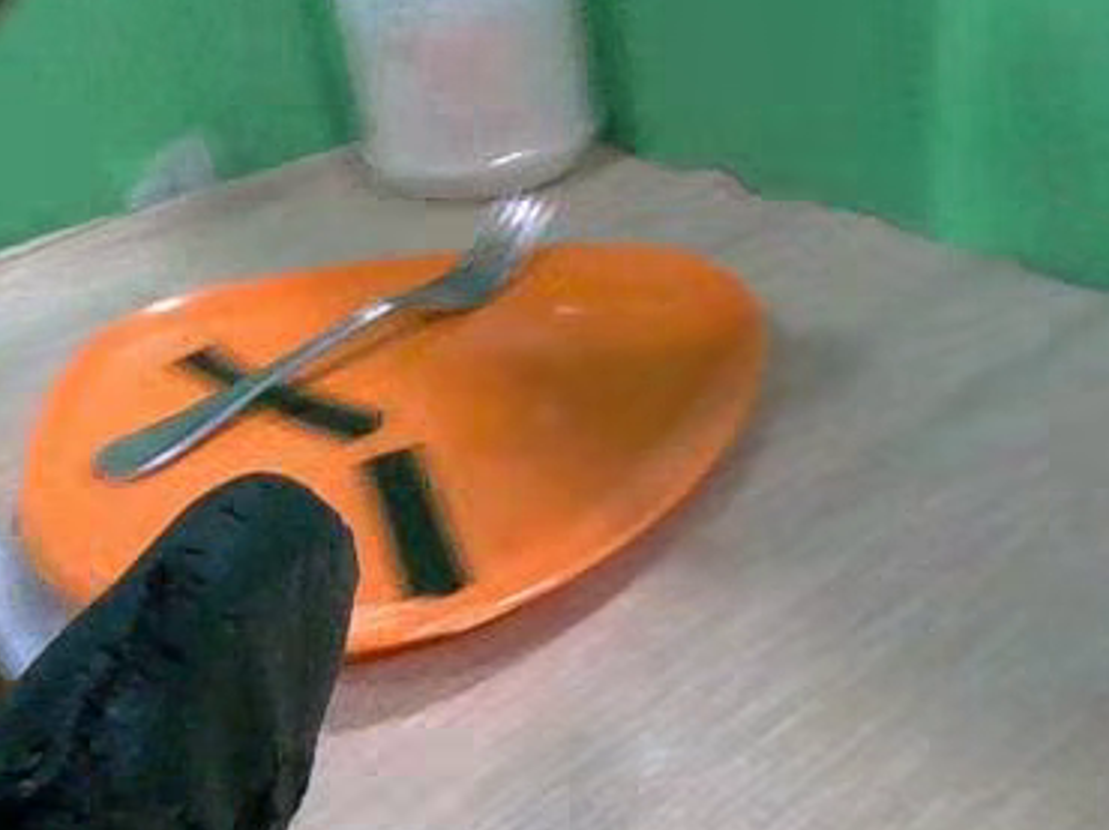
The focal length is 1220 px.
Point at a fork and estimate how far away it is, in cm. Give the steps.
Location: (517, 223)
Edge pixels: (124, 481), (549, 216)
Size in the image = sqrt((549 - 124)^2 + (481 - 216)^2) = 501 px
Physical size: about 17.6 cm
Distance = focal length * physical size / size in the image = 1220 * 17.6 / 501 = 42.9 cm
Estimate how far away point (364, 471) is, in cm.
35.6
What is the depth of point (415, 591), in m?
0.305
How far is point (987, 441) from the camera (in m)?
0.350
